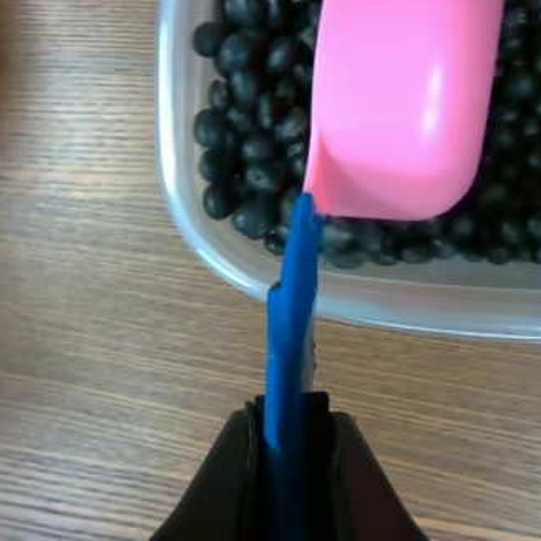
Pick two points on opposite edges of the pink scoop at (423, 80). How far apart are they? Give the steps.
True size ≈ 4.0 cm
Endpoints: (316, 67), (490, 89)
Size in the image = sqrt((490 - 316)^2 + (89 - 67)^2) = 175 px
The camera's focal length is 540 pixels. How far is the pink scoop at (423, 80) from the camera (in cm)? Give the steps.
Depth = focal length * true size / size in the image = 540 * 4.0 / 175 = 12.3 cm
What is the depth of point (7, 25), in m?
0.224
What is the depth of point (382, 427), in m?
0.213
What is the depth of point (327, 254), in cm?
14.8
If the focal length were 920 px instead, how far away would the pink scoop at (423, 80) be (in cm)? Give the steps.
Depth = focal length * true size / size in the image = 920 * 4.0 / 175 = 21.0 cm
